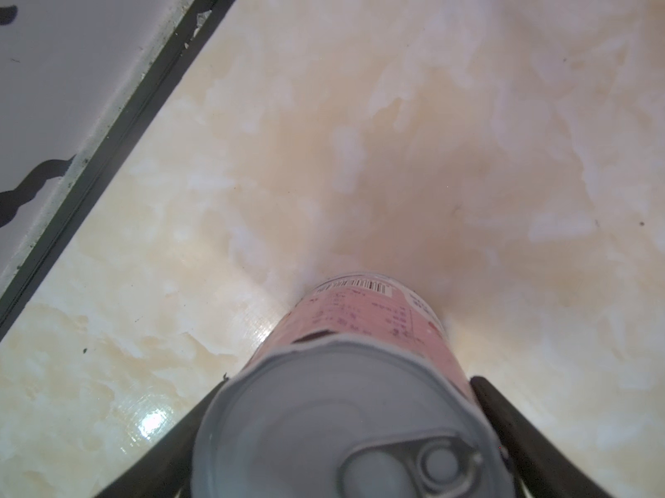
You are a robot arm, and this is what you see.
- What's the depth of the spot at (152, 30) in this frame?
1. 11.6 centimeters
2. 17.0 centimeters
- 2
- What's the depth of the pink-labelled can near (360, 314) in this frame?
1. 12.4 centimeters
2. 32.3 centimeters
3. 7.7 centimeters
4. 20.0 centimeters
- 3
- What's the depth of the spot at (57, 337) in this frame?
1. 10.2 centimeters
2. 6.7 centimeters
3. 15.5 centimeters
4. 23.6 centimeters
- 3
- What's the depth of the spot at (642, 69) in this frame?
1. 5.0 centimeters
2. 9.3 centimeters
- 2
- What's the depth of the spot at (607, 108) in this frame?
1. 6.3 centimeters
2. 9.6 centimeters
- 2
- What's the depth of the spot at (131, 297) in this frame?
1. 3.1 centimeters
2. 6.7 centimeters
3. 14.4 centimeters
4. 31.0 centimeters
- 3
